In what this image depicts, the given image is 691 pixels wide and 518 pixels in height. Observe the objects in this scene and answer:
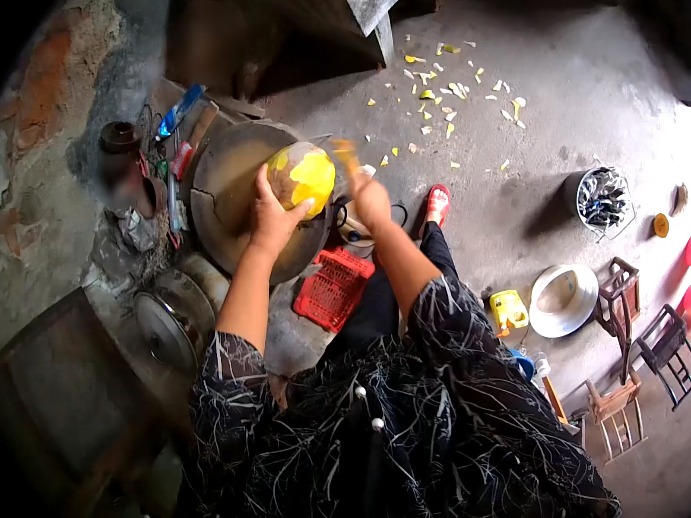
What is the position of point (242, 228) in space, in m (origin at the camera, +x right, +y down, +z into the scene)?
(-0.224, -0.065, 0.544)

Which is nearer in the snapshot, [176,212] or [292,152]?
[292,152]

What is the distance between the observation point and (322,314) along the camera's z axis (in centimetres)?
140.0

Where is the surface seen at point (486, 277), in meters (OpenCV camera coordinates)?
(0.668, 0.088, 1.136)

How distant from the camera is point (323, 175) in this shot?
40.7 cm

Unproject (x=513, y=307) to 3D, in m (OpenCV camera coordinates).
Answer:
(0.739, 0.213, 0.993)

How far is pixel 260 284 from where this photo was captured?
0.354m

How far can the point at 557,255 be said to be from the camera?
3.265 ft

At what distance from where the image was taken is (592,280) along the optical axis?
87.6 centimetres

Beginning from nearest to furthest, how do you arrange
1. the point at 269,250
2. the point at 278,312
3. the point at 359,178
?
the point at 269,250 < the point at 359,178 < the point at 278,312

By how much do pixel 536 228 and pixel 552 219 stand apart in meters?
0.099

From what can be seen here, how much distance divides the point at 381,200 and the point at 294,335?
0.938 metres

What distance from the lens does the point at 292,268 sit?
540 mm

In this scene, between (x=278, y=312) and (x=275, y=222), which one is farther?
(x=278, y=312)

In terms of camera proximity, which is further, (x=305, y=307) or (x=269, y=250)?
(x=305, y=307)

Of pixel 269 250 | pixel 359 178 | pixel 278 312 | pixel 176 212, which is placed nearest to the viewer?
pixel 269 250

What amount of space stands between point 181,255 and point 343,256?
73.5 centimetres

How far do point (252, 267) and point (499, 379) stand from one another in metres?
0.328

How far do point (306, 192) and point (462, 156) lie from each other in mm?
851

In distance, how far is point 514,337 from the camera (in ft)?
3.924

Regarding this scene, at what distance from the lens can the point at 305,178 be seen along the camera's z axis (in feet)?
1.266

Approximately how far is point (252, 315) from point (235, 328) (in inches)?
1.21

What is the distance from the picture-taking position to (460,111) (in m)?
0.897
